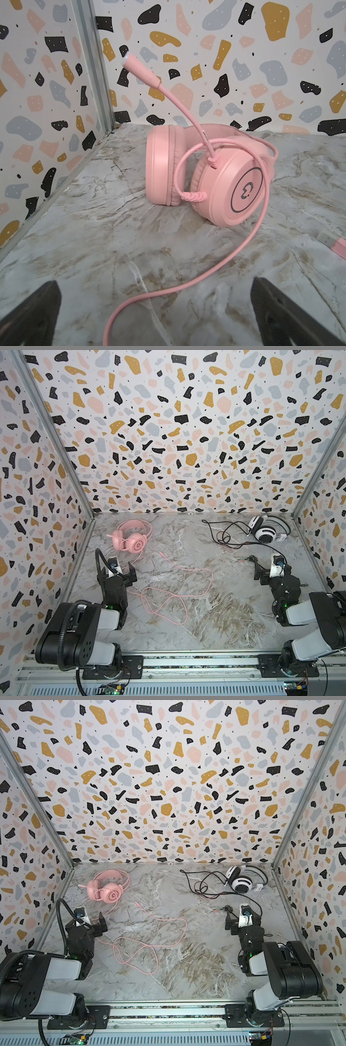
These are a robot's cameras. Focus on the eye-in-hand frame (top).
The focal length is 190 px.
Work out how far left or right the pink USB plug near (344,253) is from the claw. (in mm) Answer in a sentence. The lateral offset of the pink USB plug near (344,253) from the gripper fingertips is 199 millimeters to the right.
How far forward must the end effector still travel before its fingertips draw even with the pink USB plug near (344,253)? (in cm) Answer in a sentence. The forward distance from the fingertips along the gripper's pointing direction to the pink USB plug near (344,253) is 8.7 centimeters.
